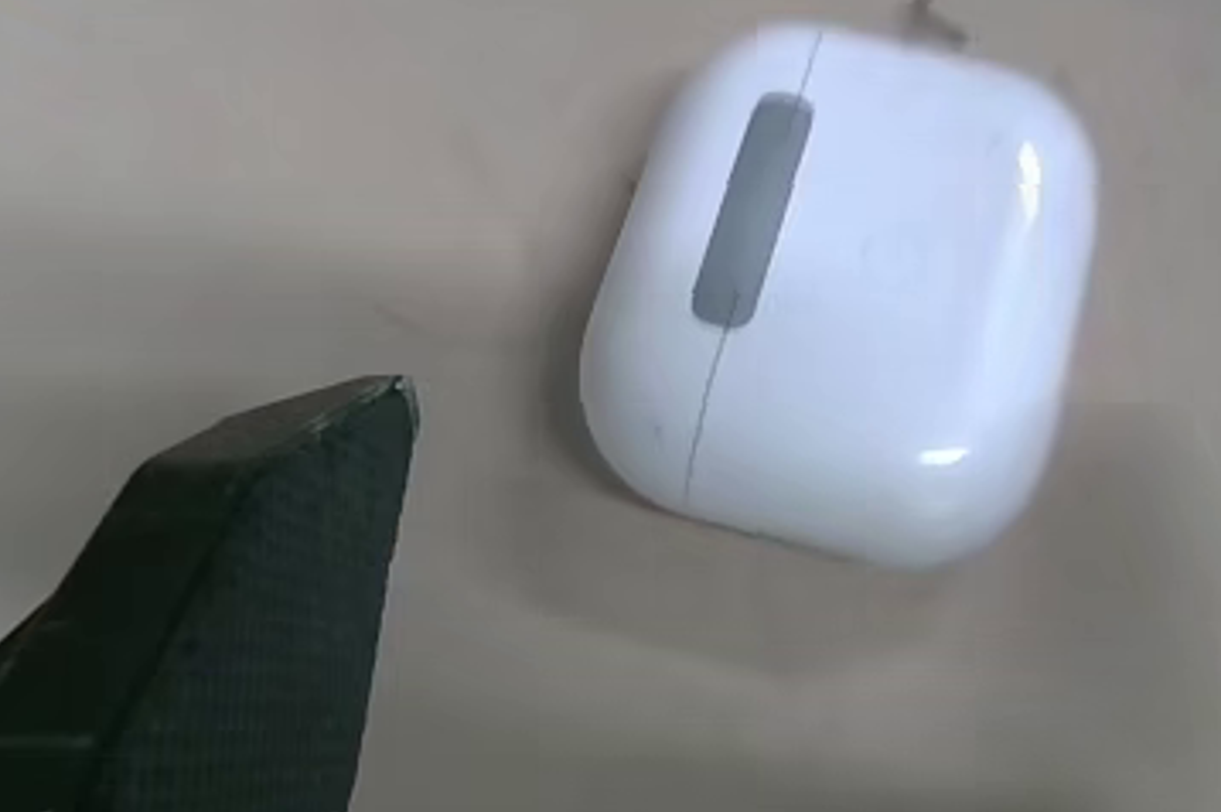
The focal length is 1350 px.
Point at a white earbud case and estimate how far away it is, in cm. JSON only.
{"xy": [844, 291], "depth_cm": 12.1}
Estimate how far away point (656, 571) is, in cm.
12.6
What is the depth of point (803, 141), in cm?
12.8
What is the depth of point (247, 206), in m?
0.150
